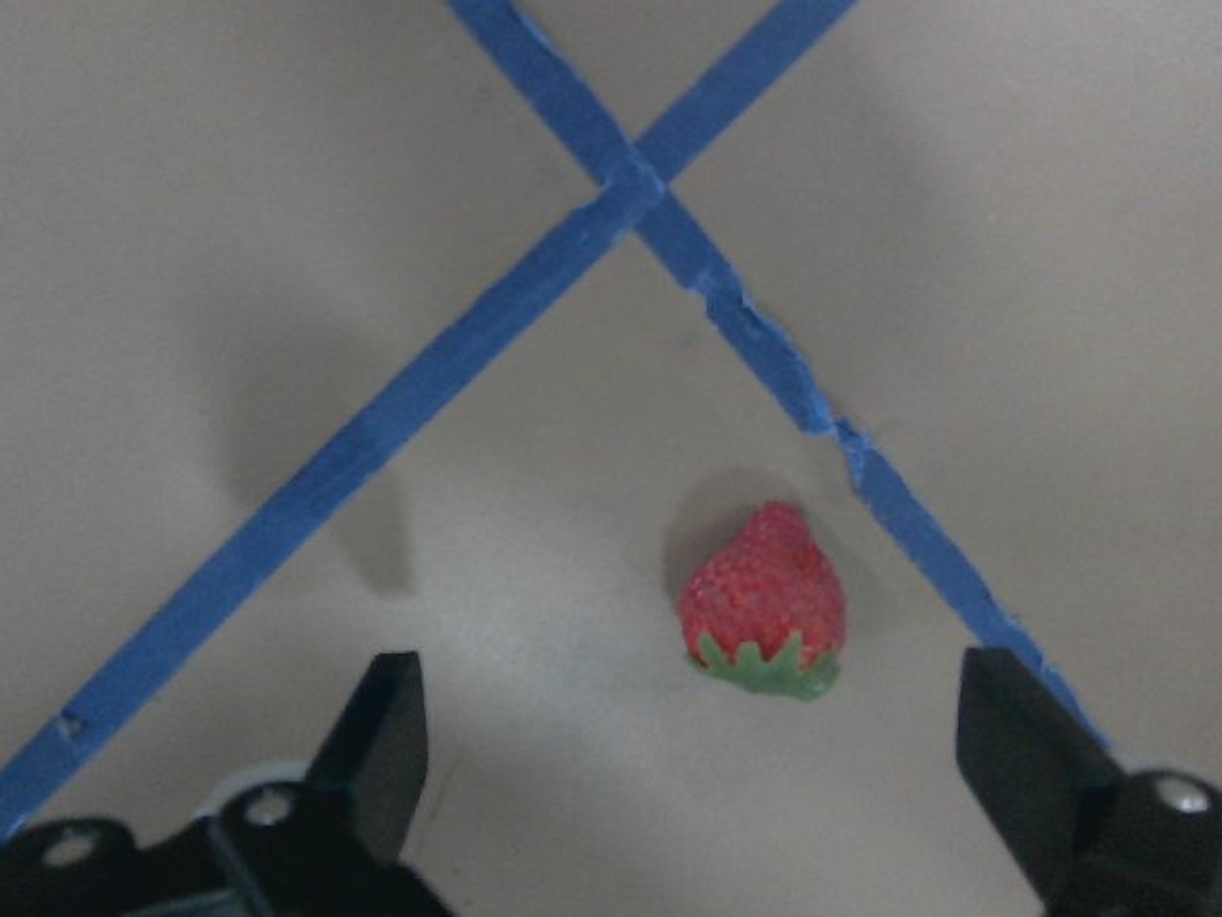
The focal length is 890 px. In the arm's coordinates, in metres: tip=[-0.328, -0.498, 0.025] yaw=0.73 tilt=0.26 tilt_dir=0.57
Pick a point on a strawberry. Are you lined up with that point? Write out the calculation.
Strawberry: at (760, 610)
Where the gripper would land: (652, 614)
Gap right in the picture ≈ 0.014 m
Gap up in the picture ≈ 0.009 m
Picture right, in the arm's axes = (cos(yaw), sin(yaw)) = (cos(0.73), sin(0.73)) = (0.745, 0.667)
Picture up, in the arm's axes = (-sin(yaw), cos(yaw)) = (-0.667, 0.745)
Move = gap right * picture right + gap up * picture up = 0.014 * (0.745, 0.667) + 0.009 * (-0.667, 0.745) = (0.004, 0.016) m
Goal = tip + move = (-0.328, -0.498) + (0.004, 0.016) = (-0.324, -0.482) m
Length of the move = sqrt(0.004^2 + 0.016^2) = 0.016 m
Lined up (within 0.02 m)? 0.016 < 0.02, so yes
